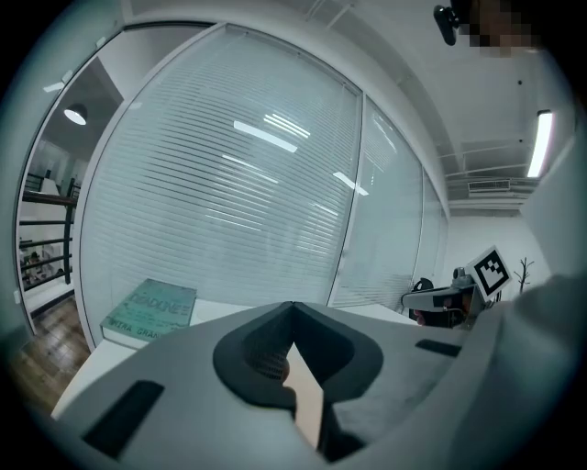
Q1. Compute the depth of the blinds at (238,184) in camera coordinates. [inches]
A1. 17 inches

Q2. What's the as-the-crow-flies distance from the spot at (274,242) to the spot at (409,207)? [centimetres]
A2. 121 centimetres

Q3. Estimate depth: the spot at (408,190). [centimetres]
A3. 98 centimetres

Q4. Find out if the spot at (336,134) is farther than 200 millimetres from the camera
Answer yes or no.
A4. Yes

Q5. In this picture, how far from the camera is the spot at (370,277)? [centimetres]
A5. 77 centimetres

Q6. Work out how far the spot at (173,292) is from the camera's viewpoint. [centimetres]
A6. 31 centimetres

